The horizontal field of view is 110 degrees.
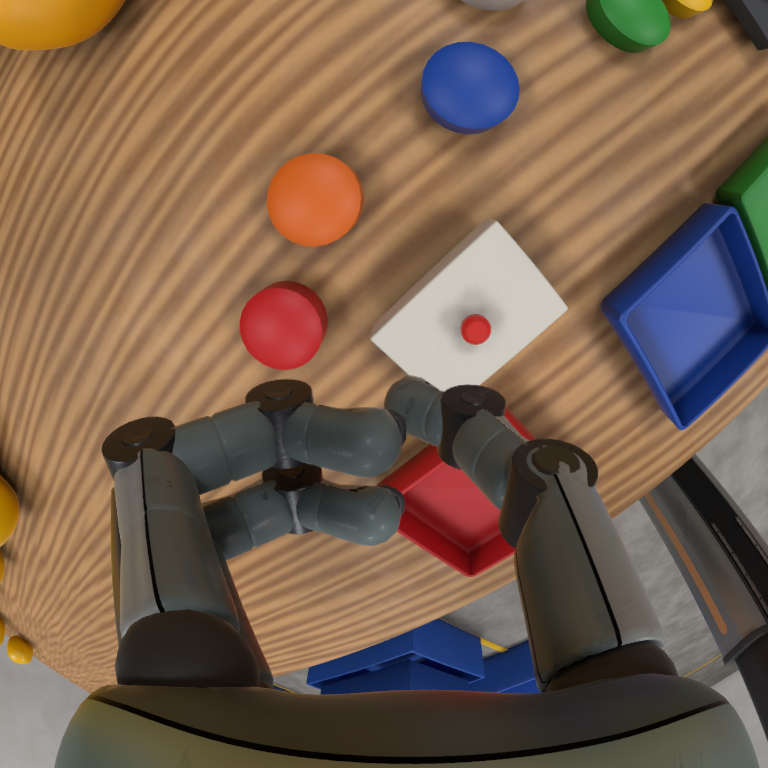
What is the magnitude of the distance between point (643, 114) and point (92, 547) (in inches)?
38.94

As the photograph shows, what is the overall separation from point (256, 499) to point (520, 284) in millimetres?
249

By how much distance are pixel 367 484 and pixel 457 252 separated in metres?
0.270

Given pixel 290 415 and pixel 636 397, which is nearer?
pixel 290 415

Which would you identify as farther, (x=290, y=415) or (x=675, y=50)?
(x=675, y=50)

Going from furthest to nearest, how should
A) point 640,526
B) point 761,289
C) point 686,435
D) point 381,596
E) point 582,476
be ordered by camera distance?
point 640,526 > point 381,596 > point 686,435 > point 761,289 > point 582,476

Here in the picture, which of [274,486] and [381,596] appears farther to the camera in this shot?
[381,596]

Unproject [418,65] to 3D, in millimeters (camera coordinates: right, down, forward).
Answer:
(28, -255, 247)

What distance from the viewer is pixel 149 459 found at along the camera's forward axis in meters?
0.064

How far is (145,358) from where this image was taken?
0.375m

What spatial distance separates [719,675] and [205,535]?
714.2 cm

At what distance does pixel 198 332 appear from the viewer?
360 mm

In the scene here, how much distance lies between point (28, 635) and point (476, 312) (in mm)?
2201

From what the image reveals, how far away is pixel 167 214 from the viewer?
0.307 m

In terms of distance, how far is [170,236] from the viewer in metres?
0.317

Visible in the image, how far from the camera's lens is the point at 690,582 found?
55.5 centimetres

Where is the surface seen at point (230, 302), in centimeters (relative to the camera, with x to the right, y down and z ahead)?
(-14.2, -7.5, 34.5)

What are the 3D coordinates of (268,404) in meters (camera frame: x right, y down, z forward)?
(-0.026, 0.005, 0.086)

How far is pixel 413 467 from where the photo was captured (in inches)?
15.45

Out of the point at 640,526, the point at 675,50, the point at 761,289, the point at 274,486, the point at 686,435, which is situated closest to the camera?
the point at 274,486

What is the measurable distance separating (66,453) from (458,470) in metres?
0.547

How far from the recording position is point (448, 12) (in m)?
0.222

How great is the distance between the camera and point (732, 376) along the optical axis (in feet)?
1.022
